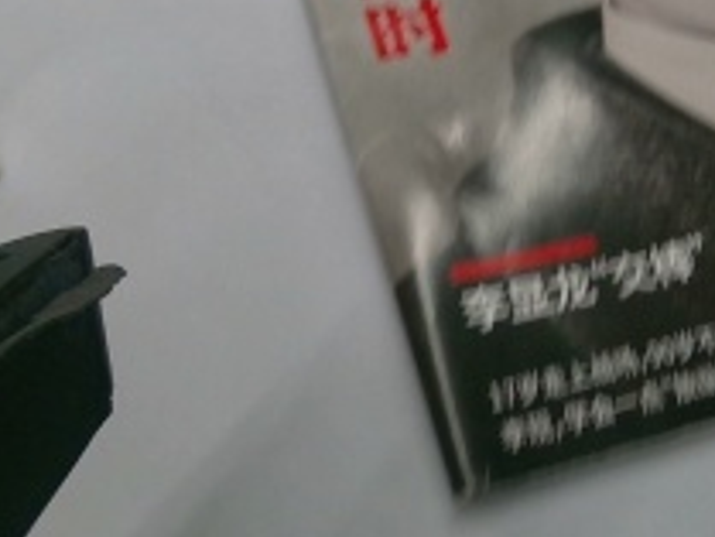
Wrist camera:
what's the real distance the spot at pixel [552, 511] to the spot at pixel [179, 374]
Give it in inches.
2.8

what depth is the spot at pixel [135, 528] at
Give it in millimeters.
129

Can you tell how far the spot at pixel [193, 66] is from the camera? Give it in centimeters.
17.0

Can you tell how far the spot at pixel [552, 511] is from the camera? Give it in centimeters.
12.6

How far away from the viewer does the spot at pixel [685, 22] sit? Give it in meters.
0.170

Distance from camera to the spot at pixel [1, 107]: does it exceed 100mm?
Yep

